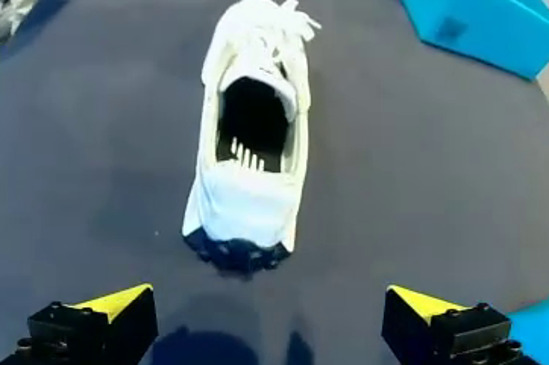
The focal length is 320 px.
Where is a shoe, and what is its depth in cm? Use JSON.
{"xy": [252, 152], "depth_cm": 26.1}
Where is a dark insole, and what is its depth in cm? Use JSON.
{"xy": [252, 109], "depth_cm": 27.0}
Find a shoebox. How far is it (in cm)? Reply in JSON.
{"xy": [470, 6], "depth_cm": 35.6}
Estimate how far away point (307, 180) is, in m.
0.299
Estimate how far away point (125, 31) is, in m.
0.355
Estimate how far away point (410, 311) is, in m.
0.089
